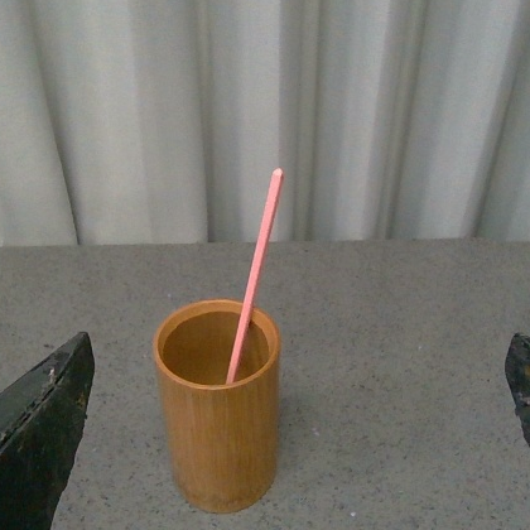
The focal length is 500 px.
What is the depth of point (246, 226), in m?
0.68
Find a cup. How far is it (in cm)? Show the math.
Pixel: (221, 425)
Opposite edges: (162, 405), (278, 405)
Apparent size = 278 - 162 = 116 px
Actual size ~ 7.3 cm
Depth = focal length * actual size / apparent size = 500 * 7.3 / 116 = 31.5 cm
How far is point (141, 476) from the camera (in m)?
0.37
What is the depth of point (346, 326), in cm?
51.7
